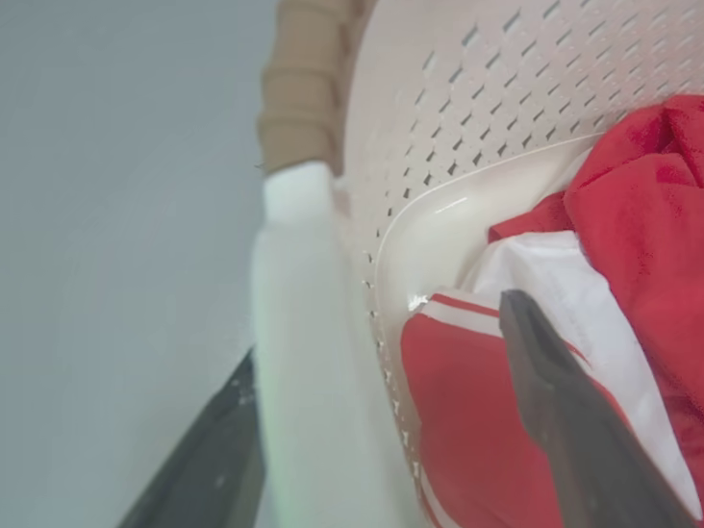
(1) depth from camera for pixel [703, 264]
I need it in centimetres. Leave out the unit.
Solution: 15.8
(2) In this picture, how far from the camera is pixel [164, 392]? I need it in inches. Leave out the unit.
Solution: 9.0
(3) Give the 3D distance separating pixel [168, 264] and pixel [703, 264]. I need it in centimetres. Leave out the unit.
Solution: 23.1
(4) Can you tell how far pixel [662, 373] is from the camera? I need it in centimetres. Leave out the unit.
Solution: 15.8
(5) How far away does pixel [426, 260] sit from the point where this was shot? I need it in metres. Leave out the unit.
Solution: 0.200
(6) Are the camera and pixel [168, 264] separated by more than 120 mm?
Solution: Yep
